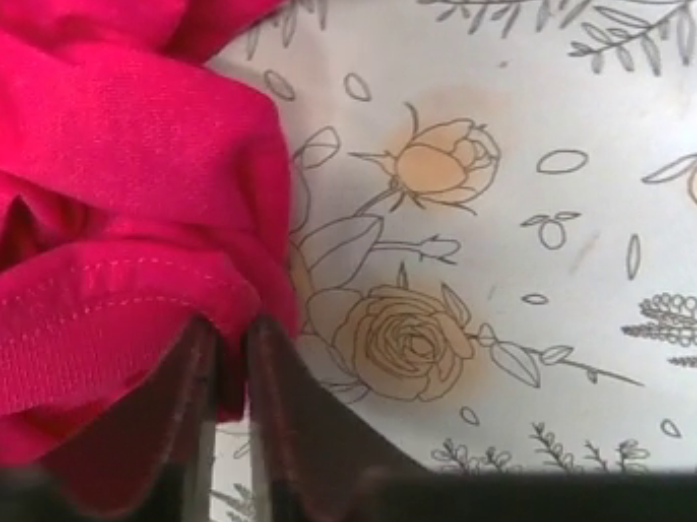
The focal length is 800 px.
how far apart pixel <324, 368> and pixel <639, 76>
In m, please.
0.085 meters
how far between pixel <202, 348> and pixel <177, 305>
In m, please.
0.017 meters
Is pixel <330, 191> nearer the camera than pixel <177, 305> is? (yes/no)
no
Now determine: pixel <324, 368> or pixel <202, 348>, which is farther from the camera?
pixel <324, 368>
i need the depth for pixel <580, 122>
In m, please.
0.147 meters
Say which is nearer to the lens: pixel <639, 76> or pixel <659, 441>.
pixel <639, 76>
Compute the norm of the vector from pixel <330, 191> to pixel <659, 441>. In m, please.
0.081 meters
